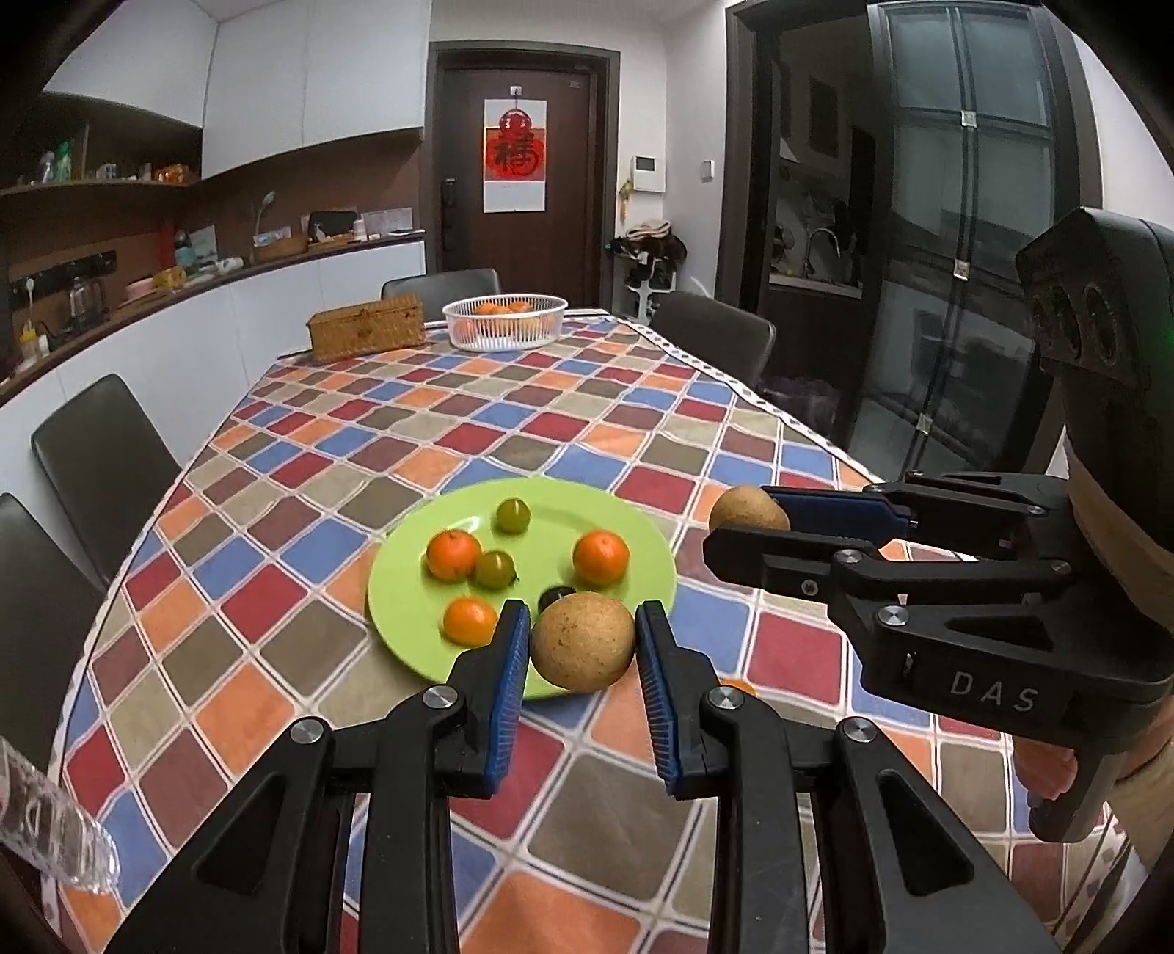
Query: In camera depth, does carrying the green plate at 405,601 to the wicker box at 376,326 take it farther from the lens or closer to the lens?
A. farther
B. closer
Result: A
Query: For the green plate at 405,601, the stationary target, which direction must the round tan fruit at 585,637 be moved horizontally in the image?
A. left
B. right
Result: A
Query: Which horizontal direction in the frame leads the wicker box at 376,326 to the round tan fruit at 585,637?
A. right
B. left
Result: A
